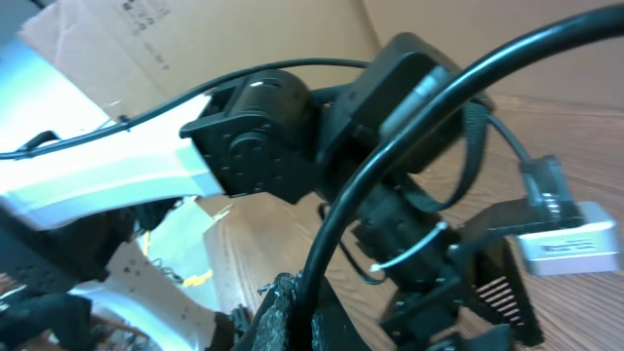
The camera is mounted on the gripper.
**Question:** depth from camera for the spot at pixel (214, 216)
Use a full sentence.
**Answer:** The spot at pixel (214, 216) lies at roughly 102 cm from the camera.

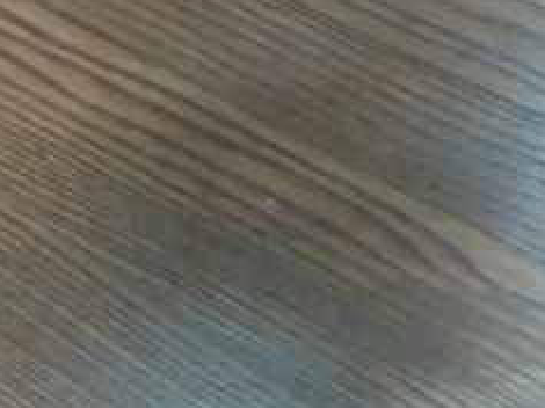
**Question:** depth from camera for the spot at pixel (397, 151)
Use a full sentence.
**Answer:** The spot at pixel (397, 151) lies at roughly 24 cm from the camera.

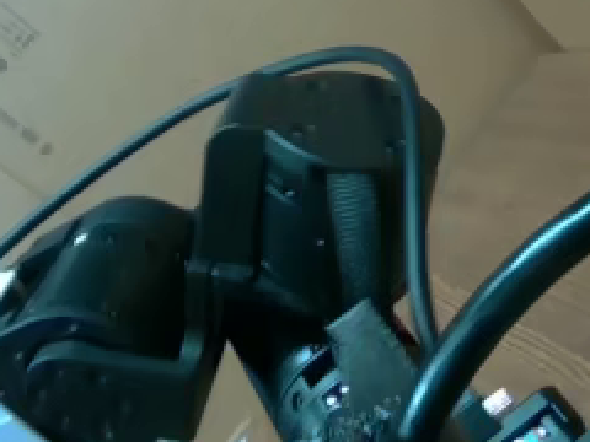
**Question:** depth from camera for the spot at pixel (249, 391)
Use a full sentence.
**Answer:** The spot at pixel (249, 391) lies at roughly 112 cm from the camera.

